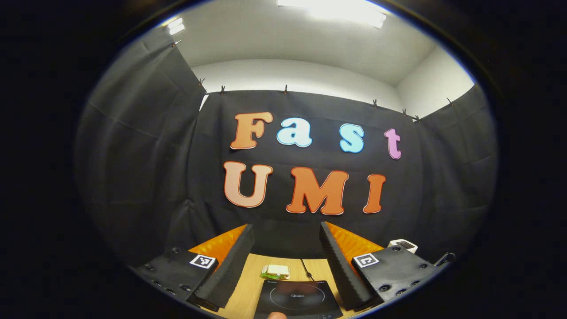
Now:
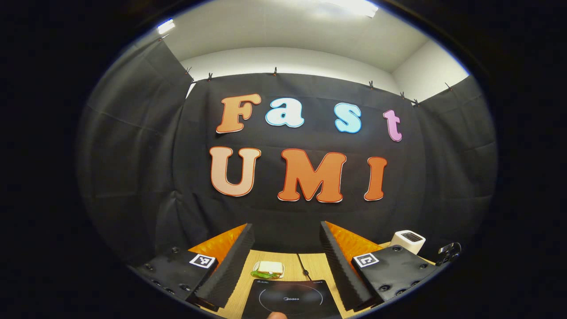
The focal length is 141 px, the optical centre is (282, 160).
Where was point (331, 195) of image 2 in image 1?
[334, 208]
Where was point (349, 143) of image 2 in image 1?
[352, 162]
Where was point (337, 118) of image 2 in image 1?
[342, 139]
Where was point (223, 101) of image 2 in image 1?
[236, 117]
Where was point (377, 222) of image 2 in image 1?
[374, 233]
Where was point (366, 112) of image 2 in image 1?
[369, 132]
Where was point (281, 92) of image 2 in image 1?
[291, 111]
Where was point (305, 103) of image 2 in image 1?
[313, 124]
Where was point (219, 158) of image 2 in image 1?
[233, 173]
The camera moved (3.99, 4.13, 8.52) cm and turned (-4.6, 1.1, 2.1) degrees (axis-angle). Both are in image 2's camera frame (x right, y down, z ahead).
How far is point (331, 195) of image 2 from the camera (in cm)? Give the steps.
Match in image 1: (334, 208)
Lens distortion: too large to triangulate
Estimated depth: about 68.2 cm
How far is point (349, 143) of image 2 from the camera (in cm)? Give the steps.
Match in image 1: (352, 162)
Lens distortion: too large to triangulate
Estimated depth: about 73.7 cm
